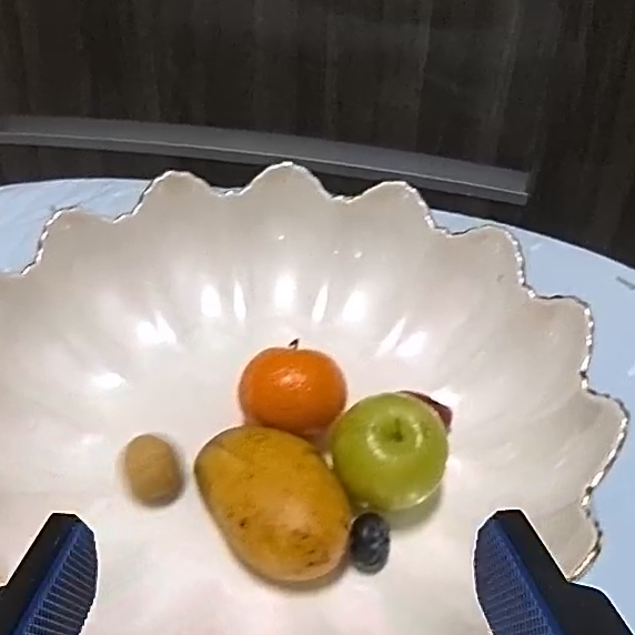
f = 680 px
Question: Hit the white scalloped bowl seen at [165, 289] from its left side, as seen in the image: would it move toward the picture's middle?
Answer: yes

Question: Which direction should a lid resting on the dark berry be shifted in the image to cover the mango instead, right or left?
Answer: left

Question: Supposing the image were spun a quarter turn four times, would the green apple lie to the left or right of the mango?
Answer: right

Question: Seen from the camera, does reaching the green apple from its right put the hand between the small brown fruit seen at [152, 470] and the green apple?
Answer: no

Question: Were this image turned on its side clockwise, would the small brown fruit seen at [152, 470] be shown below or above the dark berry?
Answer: above

